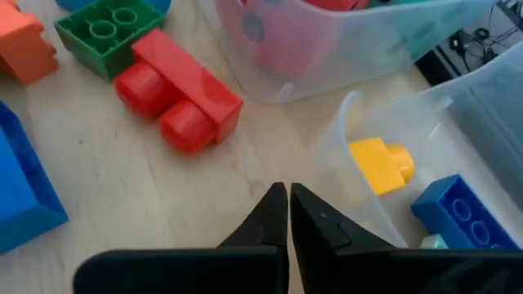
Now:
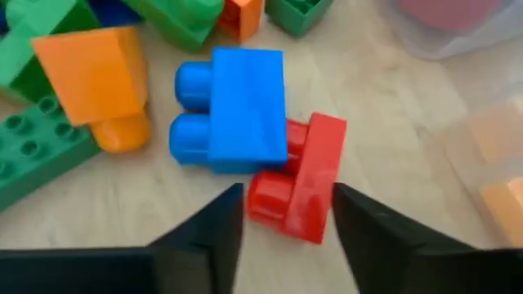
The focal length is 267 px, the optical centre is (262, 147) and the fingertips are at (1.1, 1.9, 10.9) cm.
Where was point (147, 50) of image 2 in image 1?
out of view
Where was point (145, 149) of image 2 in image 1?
out of view
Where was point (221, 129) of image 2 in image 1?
out of view
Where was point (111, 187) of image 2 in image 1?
out of view
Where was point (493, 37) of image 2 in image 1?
[330, 84]
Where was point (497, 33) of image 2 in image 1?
[330, 80]
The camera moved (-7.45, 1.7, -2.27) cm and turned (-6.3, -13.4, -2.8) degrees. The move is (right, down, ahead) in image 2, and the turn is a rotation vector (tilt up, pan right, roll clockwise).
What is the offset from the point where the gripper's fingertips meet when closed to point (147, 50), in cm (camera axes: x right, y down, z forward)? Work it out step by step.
In image 1: out of view, so can't triangulate
Depth by eye ≈ 17.6 cm
Right of the camera = (x - centre x) * depth / focal length = (147 - 262) * 17.6 / 267 = -7.6 cm
Down from the camera = (y - centre y) * depth / focal length = (50 - 147) * 17.6 / 267 = -6.4 cm
From the fingertips = (right, down, depth) - fingertips = (-7.6, -6.4, 17.6) - (1.1, 1.9, 10.9) = (-8.7, -8.3, 6.7) cm
Between the fingers? no
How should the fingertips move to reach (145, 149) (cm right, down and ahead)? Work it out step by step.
In image 1: out of view, so can't triangulate
Depth by eye ≈ 15.4 cm
Right of the camera = (x - centre x) * depth / focal length = (145 - 262) * 15.4 / 267 = -6.7 cm
Down from the camera = (y - centre y) * depth / focal length = (149 - 147) * 15.4 / 267 = 0.1 cm
From the fingertips = (right, down, depth) - fingertips = (-6.7, 0.1, 15.4) - (1.1, 1.9, 10.9) = (-7.8, -1.8, 4.5) cm
Between the fingers? no
